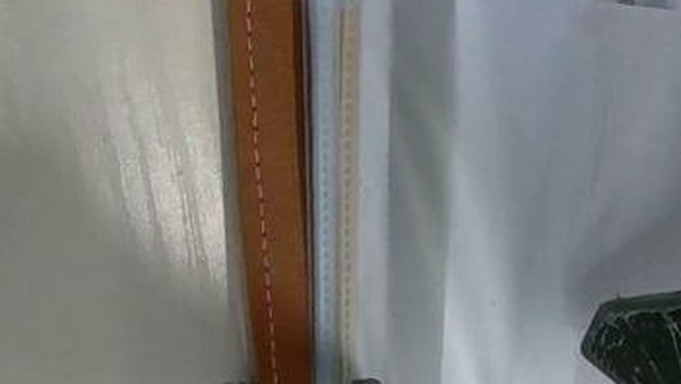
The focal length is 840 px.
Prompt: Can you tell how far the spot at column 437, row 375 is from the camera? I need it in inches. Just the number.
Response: 5.9

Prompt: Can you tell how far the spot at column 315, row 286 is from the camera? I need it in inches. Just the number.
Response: 5.5

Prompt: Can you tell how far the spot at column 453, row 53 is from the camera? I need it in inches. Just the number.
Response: 5.5

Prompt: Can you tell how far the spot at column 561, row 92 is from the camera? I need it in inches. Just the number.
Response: 5.8

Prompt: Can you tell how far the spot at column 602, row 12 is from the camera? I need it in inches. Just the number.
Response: 5.8

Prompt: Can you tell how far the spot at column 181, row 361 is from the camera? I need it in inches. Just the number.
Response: 5.3

